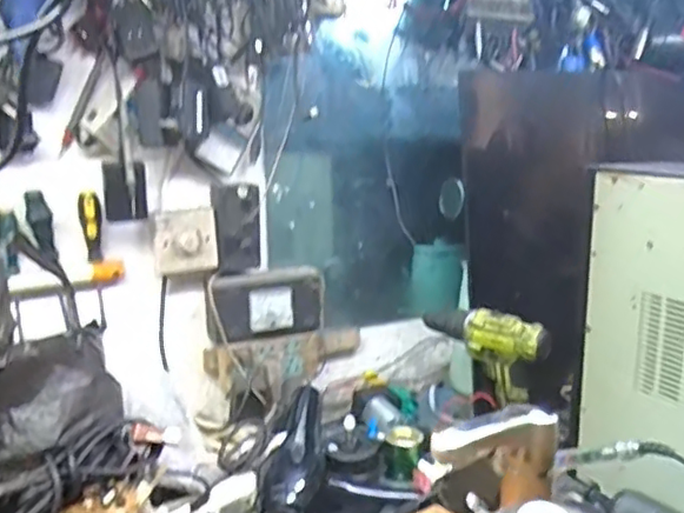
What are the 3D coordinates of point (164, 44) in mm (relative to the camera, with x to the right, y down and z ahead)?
(-244, -292, 930)

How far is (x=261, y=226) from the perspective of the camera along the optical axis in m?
1.05

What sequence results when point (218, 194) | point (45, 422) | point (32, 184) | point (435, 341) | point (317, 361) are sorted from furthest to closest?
point (435, 341), point (317, 361), point (218, 194), point (32, 184), point (45, 422)

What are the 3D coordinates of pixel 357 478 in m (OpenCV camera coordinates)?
(0.021, 0.309, 0.944)

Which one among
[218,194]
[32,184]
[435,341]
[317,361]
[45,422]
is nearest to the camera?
[45,422]

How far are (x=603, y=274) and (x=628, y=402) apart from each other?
0.17m

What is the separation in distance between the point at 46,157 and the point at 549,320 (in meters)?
0.78

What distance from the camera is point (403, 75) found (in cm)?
116.0

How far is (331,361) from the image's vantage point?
118.7 centimetres

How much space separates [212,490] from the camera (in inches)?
34.48

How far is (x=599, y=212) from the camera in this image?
2.836ft

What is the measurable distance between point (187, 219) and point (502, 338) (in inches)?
19.15

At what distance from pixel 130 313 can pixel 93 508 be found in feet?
0.97

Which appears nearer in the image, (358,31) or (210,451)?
(210,451)

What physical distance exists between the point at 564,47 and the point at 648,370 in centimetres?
63.1

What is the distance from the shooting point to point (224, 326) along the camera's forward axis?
3.337ft

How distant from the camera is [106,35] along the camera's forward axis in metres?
0.91

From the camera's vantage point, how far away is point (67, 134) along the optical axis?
0.93 m

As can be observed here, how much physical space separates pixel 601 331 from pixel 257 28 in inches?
25.13

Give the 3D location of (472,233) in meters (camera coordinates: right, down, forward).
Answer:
(0.208, -0.037, 1.077)

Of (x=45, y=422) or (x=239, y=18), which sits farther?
(x=239, y=18)

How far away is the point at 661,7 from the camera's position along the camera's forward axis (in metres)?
1.26

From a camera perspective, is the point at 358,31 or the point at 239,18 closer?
the point at 239,18
